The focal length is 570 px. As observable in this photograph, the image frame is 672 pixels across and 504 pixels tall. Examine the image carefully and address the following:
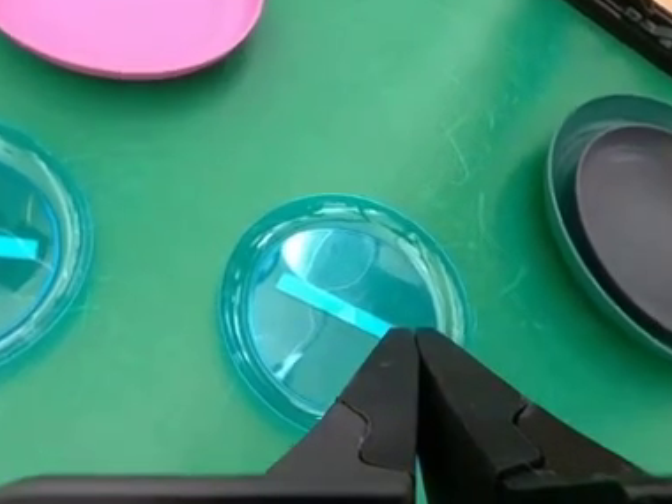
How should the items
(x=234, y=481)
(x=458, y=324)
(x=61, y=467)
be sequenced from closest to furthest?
(x=234, y=481), (x=61, y=467), (x=458, y=324)

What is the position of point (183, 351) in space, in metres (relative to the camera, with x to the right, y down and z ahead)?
(-0.084, 0.055, 0.317)

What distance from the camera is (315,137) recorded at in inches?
16.16

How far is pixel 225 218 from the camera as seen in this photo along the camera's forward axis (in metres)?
0.361

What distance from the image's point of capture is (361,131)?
0.426 m

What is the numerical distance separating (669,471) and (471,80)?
335mm

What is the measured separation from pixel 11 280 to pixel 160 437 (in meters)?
0.115

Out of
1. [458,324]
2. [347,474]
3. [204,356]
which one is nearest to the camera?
[347,474]

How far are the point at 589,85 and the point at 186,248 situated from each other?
412 mm

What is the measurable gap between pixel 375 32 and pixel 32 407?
14.65 inches

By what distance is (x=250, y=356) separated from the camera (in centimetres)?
32.7

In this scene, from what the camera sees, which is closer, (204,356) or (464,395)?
(464,395)

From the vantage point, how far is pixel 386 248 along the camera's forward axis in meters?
0.387

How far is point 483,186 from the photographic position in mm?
438

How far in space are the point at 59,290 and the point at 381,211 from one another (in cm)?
20.5

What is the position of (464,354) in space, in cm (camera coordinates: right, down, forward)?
(2.1, 1.7, 9.1)

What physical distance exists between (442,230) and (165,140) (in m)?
0.197

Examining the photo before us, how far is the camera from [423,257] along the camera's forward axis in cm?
39.0

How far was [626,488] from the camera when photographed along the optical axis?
1.35 inches

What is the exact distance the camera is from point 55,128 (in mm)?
354

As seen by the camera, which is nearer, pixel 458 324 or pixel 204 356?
pixel 204 356

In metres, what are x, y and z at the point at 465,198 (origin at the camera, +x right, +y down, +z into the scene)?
(0.098, -0.040, 0.427)

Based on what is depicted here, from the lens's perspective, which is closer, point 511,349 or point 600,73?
point 511,349
